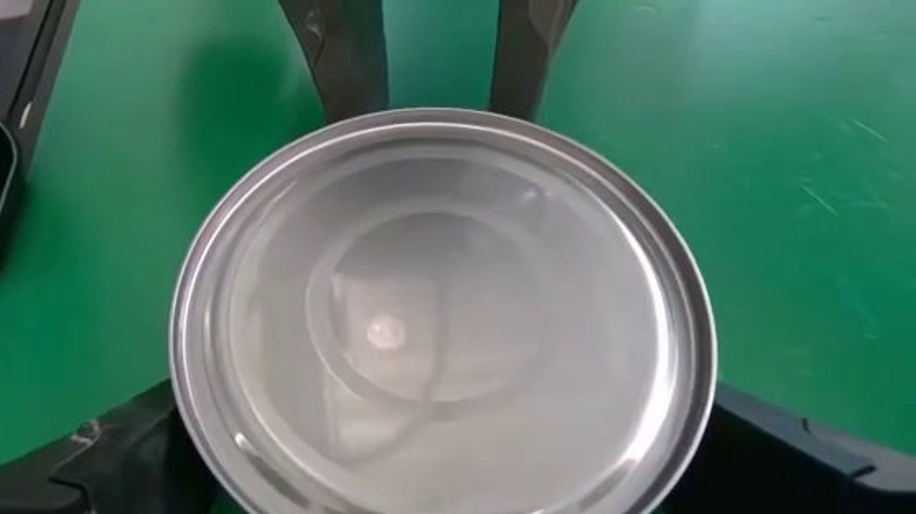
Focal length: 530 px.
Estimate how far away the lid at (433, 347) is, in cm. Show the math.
Actual size: about 8.3 cm
Edge pixels: (172, 347), (714, 347)
Size in pixels = 714 - 172 = 542 px
Depth = focal length * actual size / size in pixels = 530 * 8.3 / 542 = 8.1 cm
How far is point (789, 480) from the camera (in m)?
0.07
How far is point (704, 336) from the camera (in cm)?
8.1
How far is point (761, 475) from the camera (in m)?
0.07
